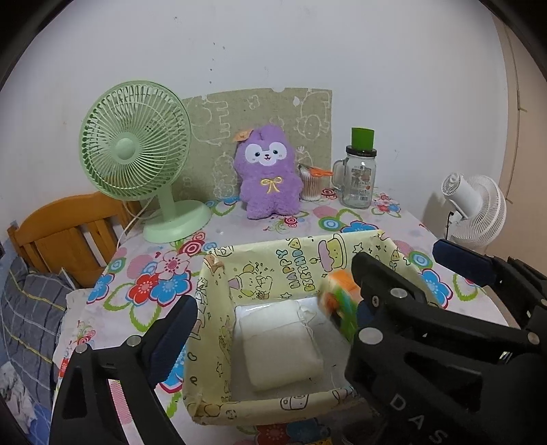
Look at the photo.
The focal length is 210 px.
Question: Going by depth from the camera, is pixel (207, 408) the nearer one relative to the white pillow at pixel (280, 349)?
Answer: yes

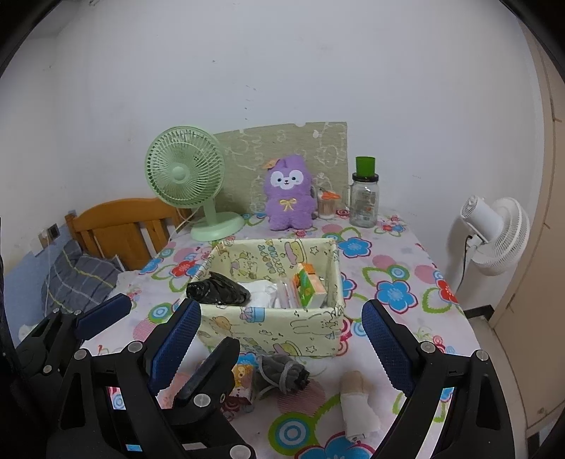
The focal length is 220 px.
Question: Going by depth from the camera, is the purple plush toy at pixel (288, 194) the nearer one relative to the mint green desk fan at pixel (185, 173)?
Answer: no

